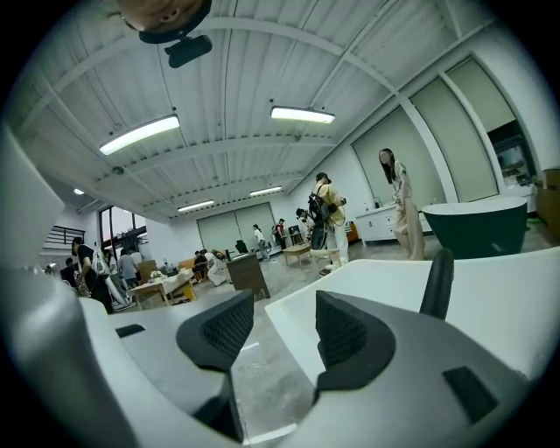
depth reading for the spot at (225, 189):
401 centimetres.
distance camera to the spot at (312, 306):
68 centimetres.
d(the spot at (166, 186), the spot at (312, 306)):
409 centimetres.
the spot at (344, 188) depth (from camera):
357 centimetres.
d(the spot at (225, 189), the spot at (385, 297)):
448 centimetres.
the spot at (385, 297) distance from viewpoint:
64 centimetres.
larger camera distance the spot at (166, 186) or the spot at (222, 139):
The spot at (166, 186).
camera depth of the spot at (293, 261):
398 centimetres.
